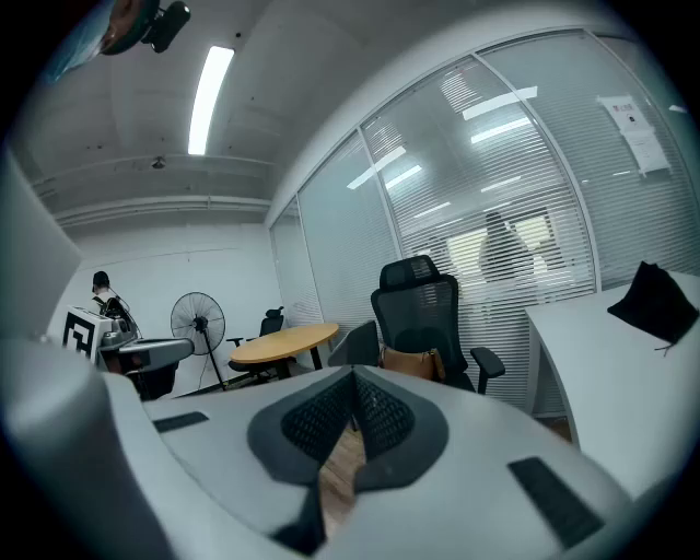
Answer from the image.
the point at (322, 217) or the point at (477, 268) nearer to camera
the point at (477, 268)
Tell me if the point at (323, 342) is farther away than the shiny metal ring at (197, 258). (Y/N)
not in this picture
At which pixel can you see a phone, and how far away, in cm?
no phone in view
At which pixel can you see any bag, and how far away, in cm?
(415, 362), 77 cm
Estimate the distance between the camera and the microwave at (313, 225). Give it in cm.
no microwave visible
